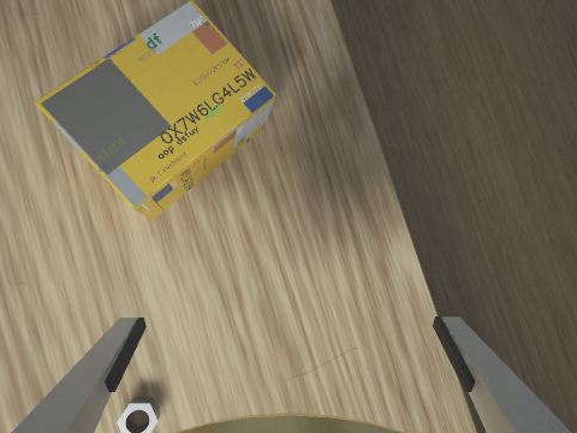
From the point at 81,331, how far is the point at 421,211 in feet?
2.93

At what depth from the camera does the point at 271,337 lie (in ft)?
0.61

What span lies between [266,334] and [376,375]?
6.9 cm

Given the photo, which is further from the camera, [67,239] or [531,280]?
[531,280]

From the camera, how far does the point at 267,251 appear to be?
19.2cm

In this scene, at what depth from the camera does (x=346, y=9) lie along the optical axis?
0.96m

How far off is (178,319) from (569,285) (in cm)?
121.0

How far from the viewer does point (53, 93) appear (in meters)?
0.14

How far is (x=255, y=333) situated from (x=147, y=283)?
0.208 feet

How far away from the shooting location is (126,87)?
0.14 m

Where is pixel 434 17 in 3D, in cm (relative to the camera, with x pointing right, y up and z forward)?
(43.6, 59.5, 102.2)

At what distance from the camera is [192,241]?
18.4cm

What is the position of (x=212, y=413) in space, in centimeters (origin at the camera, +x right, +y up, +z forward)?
(-4.0, -10.2, 17.5)

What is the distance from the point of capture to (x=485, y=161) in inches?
39.09

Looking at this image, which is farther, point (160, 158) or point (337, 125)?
point (337, 125)

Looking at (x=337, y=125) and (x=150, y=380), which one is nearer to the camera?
(x=150, y=380)

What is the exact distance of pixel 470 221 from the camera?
956mm
